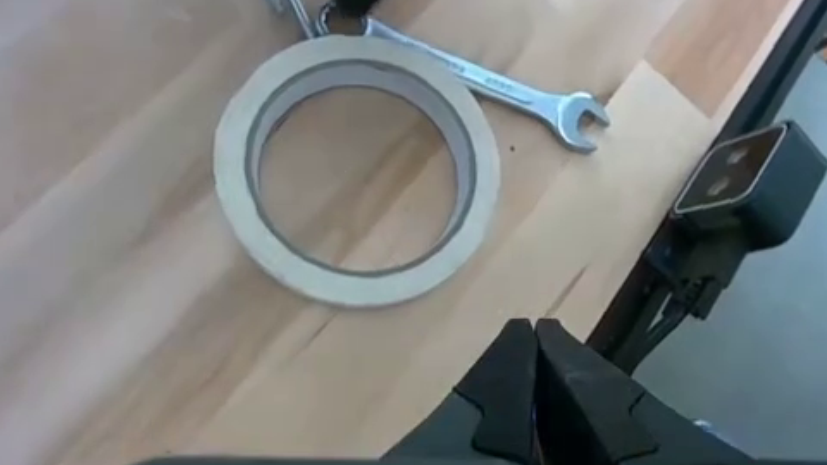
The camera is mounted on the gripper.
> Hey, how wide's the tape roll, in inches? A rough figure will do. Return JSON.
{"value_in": 4}
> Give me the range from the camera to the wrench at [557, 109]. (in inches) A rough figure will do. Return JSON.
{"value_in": 10}
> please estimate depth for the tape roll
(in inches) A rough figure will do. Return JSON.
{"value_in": 8}
